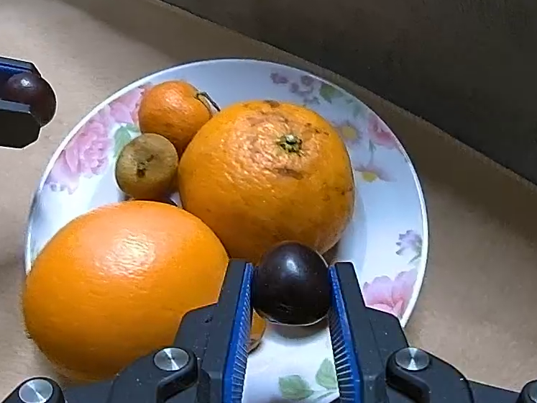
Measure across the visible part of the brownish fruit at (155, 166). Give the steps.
True size: about 2.6 cm
Edges: (115, 165), (178, 167)
Size in the image = sqrt((178 - 115)^2 + (167 - 165)^2) = 63 px
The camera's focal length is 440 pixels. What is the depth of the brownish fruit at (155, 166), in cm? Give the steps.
Distance from the camera = focal length * true size / size in the image = 440 * 2.6 / 63 = 18.2 cm
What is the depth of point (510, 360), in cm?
16.7
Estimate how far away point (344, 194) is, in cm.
17.3
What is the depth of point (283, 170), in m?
0.160
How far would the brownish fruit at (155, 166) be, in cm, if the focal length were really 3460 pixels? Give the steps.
Distance from the camera = focal length * true size / size in the image = 3460 * 2.6 / 63 = 142.8 cm
